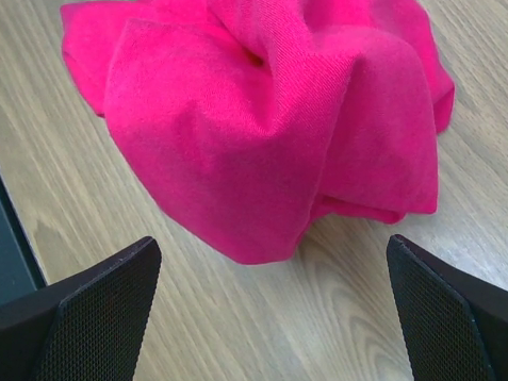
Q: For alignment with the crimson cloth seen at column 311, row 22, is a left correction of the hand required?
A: no
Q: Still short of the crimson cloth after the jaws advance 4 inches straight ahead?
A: no
